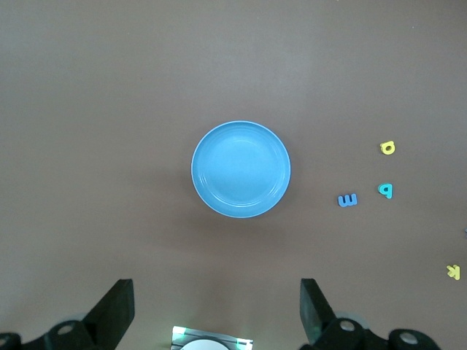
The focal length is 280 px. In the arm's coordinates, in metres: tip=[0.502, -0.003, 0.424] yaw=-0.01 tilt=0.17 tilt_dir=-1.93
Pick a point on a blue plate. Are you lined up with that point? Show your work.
Blue plate: at (241, 163)
Spot straight below the gripper: (242, 157)
Offset right in the image ≈ -0.003 m
Offset up in the image ≈ -0.014 m
Image right, in the arm's axes = (cos(yaw), sin(yaw)) = (cos(-0.01), sin(-0.01)) = (1.000, -0.010)
Image up, in the arm's axes = (-sin(yaw), cos(yaw)) = (0.010, 1.000)
Move = offset right × image right + offset up × image up = -0.003 × (1.000, -0.010) + (-0.014) × (0.010, 1.000) = (-0.003, -0.014) m
Goal = tip + move = (0.502, -0.003) + (-0.003, -0.014) = (0.499, -0.017) m
Length of the move = √((-0.003)² + (-0.014)²) = 0.014 m
Lined up (within 0.02 m)? 0.014 < 0.02, so yes
